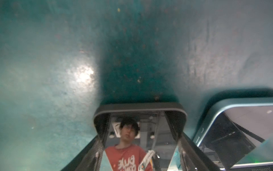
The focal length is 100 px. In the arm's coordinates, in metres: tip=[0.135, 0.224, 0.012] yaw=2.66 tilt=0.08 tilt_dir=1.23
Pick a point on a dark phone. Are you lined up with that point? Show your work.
Dark phone: at (140, 109)
Going straight down, the gripper lands at: (139, 134)
Gap right in the image: about 0.001 m
Gap up in the image: about 0.041 m
Image right, in the arm's axes = (cos(yaw), sin(yaw)) = (cos(2.66), sin(2.66)) = (-0.886, 0.463)
Image up, in the arm's axes = (-sin(yaw), cos(yaw)) = (-0.463, -0.886)
Move = gap right * image right + gap up * image up = 0.001 * (-0.886, 0.463) + 0.041 * (-0.463, -0.886) = (-0.020, -0.036) m
Goal = tip + move = (0.135, 0.224) + (-0.020, -0.036) = (0.115, 0.188) m
Length of the move = sqrt((-0.020)^2 + (-0.036)^2) = 0.041 m
Lined up (within 0.02 m)? 0.041 >= 0.02, so no
